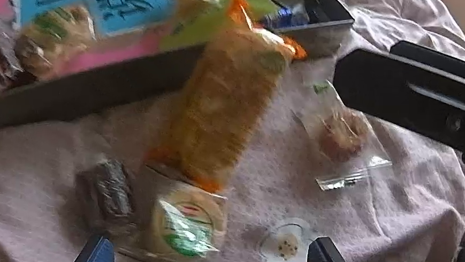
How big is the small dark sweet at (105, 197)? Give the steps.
True span ≈ 3.4 cm
Edges: (100, 162), (111, 233)
Span in pixels = √((111 − 100)² + (233 − 162)²) = 72 px
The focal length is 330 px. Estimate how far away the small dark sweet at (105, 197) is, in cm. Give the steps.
Depth = focal length × true span / span in pixels = 330 × 3.4 / 72 = 15.6 cm
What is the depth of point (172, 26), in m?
0.211
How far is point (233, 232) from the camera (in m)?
0.163
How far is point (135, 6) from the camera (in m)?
0.227
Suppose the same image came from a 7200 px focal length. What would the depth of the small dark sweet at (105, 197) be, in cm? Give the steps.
Depth = focal length × true span / span in pixels = 7200 × 3.4 / 72 = 340.0 cm
